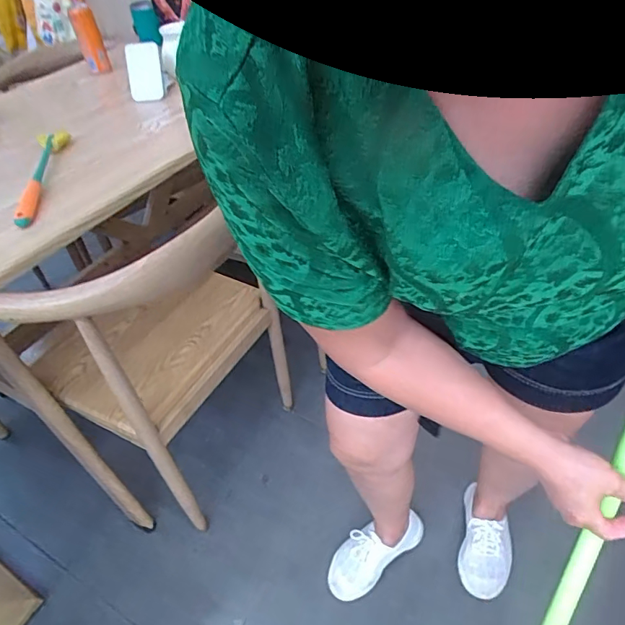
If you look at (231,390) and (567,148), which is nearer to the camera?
(567,148)

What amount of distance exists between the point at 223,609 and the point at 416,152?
104.0cm

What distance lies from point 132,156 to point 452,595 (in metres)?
1.051

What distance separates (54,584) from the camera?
997mm

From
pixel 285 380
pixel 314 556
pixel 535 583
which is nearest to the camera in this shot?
pixel 535 583

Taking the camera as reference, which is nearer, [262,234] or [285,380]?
[262,234]

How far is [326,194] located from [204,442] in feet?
3.493

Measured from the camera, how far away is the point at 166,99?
978mm

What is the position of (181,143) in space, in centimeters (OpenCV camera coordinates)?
(-26.8, -34.5, 96.0)

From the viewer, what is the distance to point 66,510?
44.58 inches

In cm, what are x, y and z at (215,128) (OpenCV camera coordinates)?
(-4.8, -9.1, 23.3)

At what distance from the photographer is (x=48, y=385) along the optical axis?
2.831 ft

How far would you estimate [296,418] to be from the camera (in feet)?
4.132

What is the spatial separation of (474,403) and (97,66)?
3.793 ft

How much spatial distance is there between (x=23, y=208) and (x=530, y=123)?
66.7 cm

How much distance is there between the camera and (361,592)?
3.114ft

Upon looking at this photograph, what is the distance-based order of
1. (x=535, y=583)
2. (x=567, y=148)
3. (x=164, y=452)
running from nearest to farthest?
(x=567, y=148) → (x=164, y=452) → (x=535, y=583)

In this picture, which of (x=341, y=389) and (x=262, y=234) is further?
(x=341, y=389)

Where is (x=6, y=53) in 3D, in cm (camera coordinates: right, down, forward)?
(-108.2, -91.7, 165.4)

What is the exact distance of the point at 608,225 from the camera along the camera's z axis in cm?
25.3

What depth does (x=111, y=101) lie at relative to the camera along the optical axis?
42.99 inches

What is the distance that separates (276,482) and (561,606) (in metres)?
0.732

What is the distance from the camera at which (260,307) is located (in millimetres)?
1010
